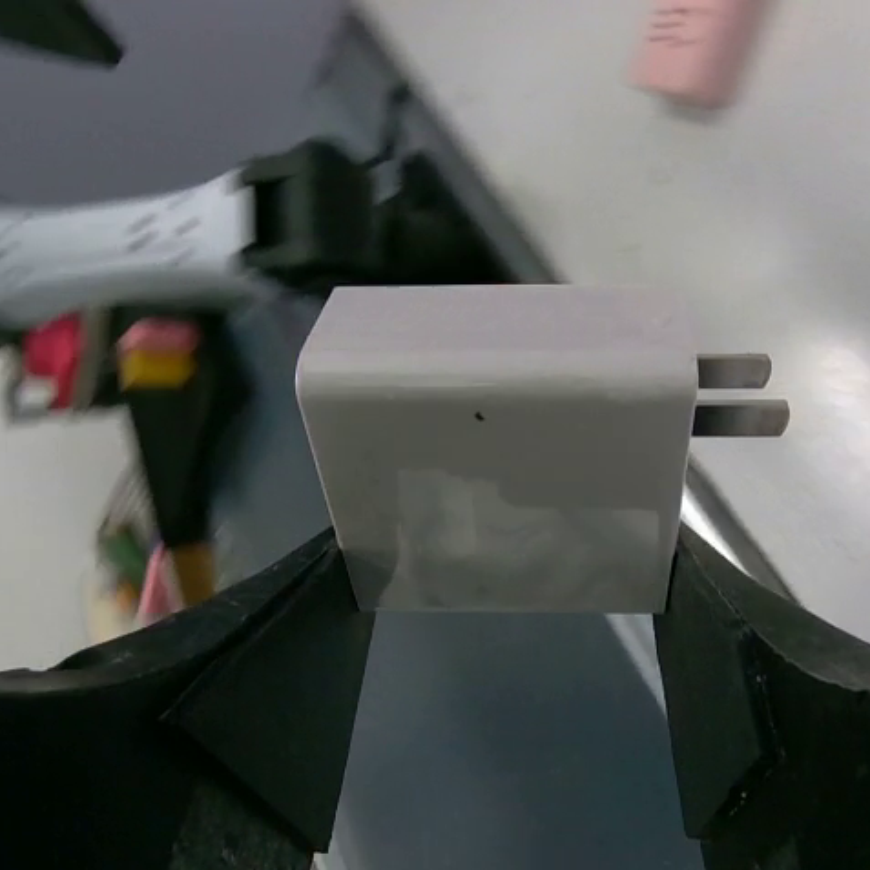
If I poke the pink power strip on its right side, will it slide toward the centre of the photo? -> yes
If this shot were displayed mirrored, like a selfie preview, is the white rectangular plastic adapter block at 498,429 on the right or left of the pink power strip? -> right
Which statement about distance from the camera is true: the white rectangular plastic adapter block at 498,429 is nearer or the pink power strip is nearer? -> the white rectangular plastic adapter block is nearer
